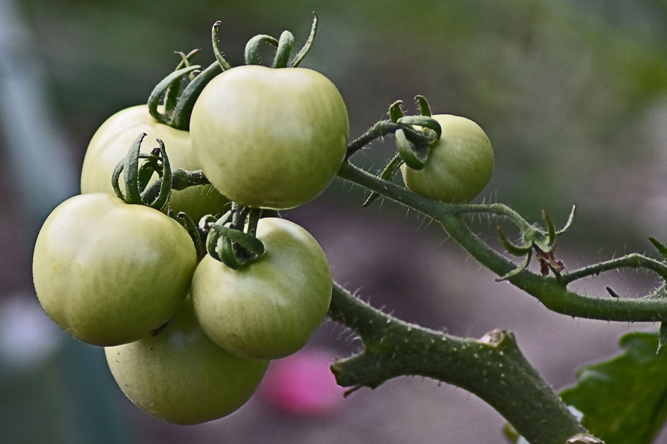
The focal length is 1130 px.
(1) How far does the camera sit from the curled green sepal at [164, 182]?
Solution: roughly 0.339 m
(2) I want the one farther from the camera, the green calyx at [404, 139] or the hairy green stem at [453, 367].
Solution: the hairy green stem
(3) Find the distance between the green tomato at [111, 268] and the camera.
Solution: roughly 0.334 m
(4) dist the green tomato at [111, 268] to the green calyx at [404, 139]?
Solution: roughly 0.095 m
